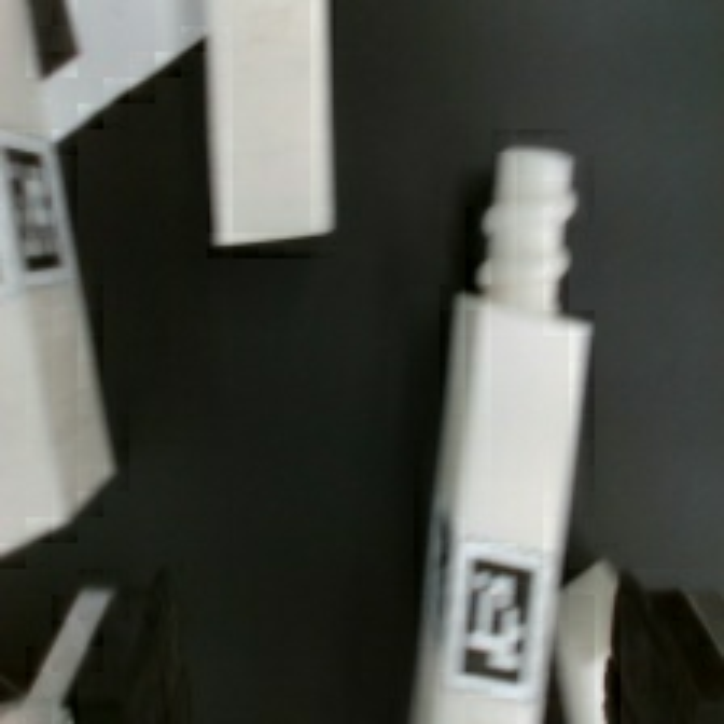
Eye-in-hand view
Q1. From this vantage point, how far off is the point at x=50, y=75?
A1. Around 6.3in.

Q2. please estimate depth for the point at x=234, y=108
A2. 5.3in from the camera.

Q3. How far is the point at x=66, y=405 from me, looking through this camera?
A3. Somewhere near 5.9in.

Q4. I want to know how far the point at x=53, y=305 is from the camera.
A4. Somewhere near 5.9in.

